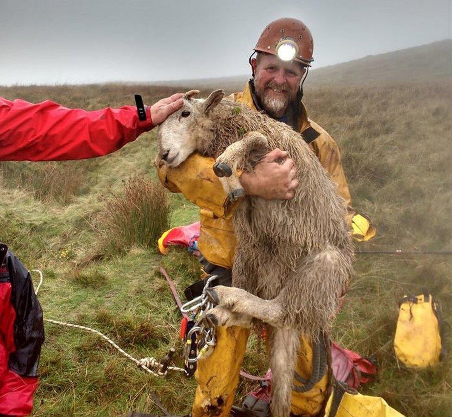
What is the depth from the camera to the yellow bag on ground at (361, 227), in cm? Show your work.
Edges: (359, 213), (359, 242)
Actual size parallel to the image plane ~ 25.2 cm
Apparent size = 242 - 213 = 29 px
Focal length ~ 380 px
Depth = focal length * actual size / apparent size = 380 * 25.2 / 29 = 330.2 cm
